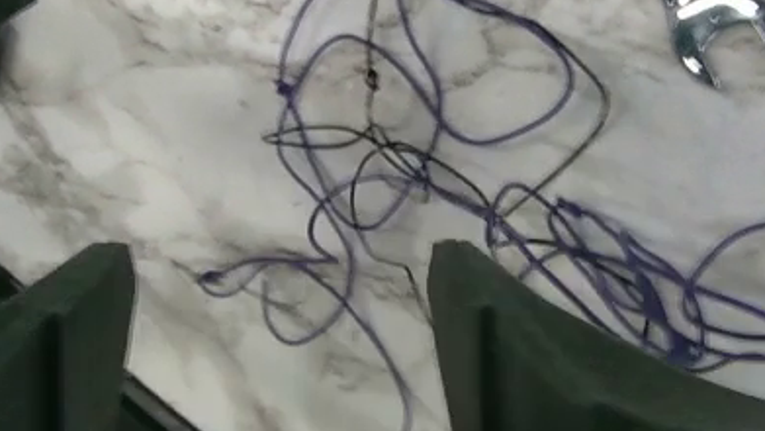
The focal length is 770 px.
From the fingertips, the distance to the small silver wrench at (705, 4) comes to 14.8 cm.
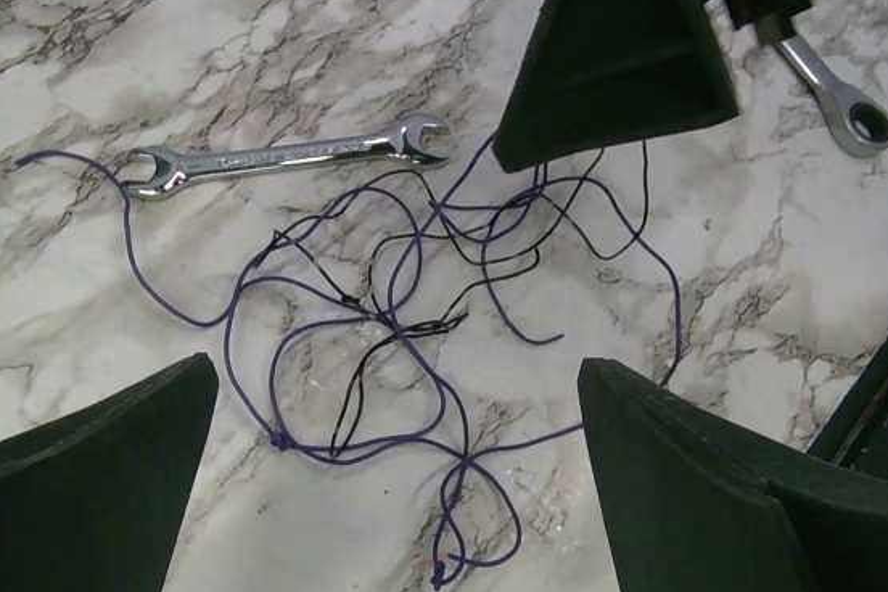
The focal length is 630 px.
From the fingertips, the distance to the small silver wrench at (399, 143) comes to 18.0 cm.
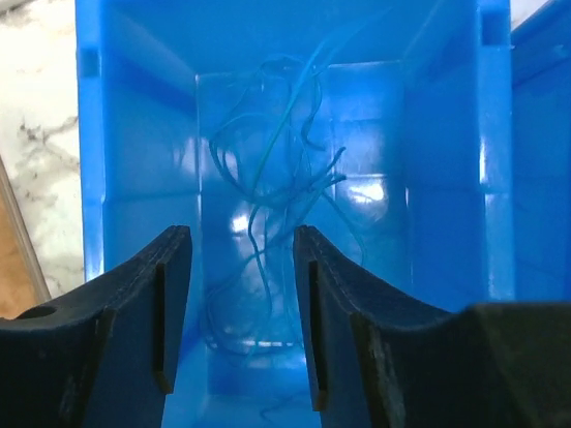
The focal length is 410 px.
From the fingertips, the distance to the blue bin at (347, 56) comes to 13.1 cm.
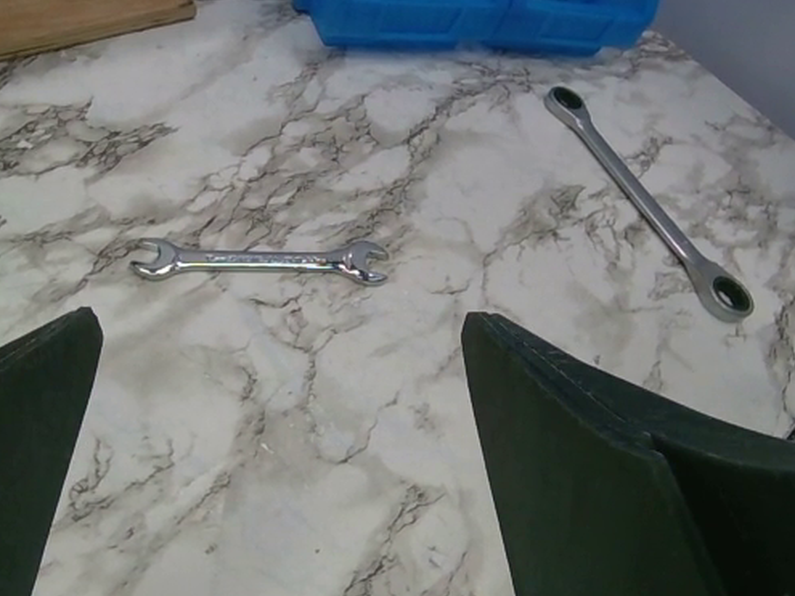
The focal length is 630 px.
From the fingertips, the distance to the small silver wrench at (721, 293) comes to 42.7 cm.
